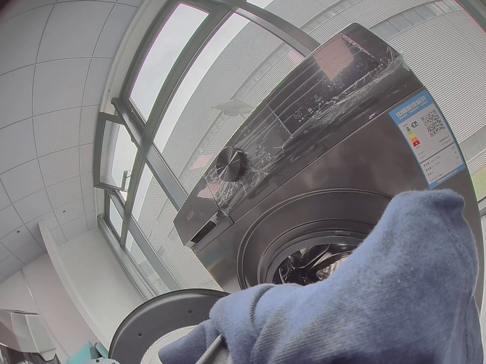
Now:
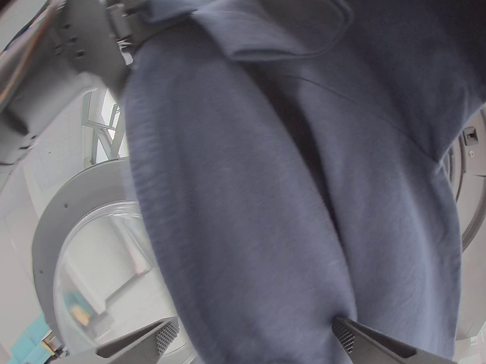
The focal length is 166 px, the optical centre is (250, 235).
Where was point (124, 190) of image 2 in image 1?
[185, 320]
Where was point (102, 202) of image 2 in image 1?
[169, 329]
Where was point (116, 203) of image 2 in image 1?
[181, 330]
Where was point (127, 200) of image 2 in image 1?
[188, 326]
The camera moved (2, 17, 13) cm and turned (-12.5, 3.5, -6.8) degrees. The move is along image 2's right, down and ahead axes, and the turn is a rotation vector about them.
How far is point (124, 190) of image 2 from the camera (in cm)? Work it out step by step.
In image 1: (185, 320)
Lens distortion: too large to triangulate
Depth by eye ≈ 22.5 cm
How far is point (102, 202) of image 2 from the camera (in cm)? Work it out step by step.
In image 1: (169, 329)
Lens distortion: too large to triangulate
Depth by eye ≈ 21.0 cm
